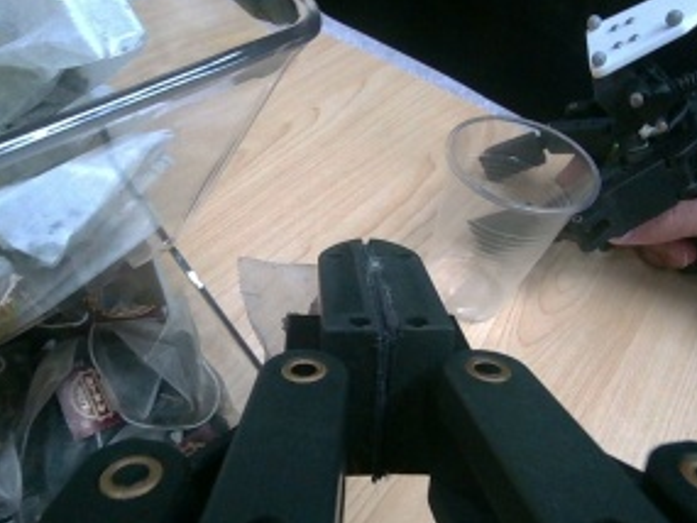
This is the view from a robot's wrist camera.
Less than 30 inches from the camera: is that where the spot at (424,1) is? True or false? False
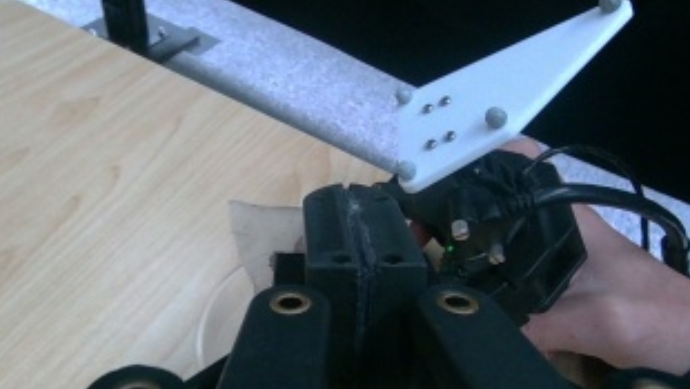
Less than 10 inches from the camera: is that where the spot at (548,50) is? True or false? True
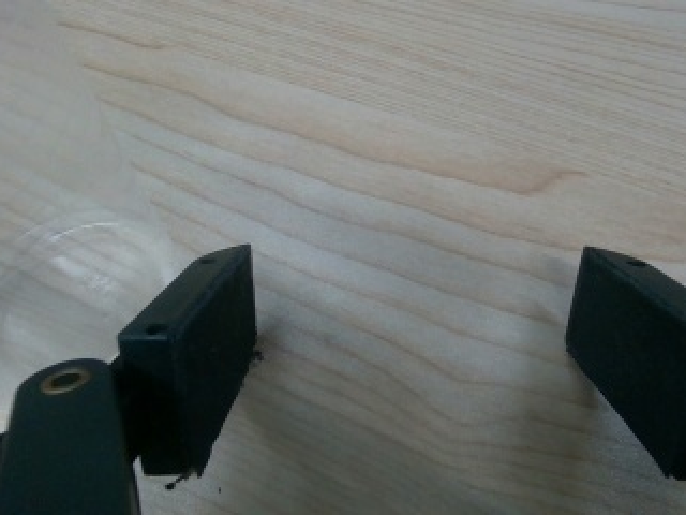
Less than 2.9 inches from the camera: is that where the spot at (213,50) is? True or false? False
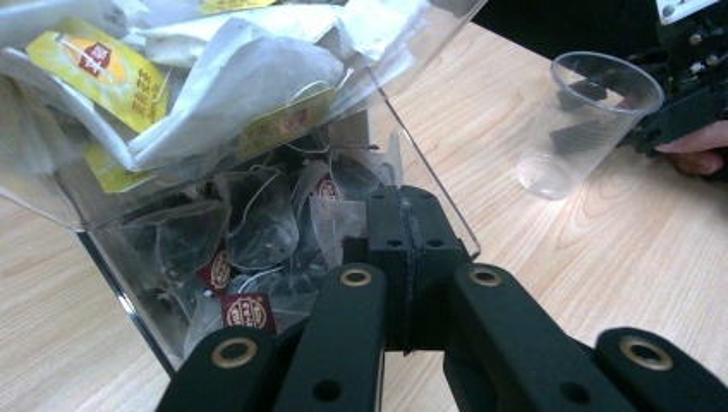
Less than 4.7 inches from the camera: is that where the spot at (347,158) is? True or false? False
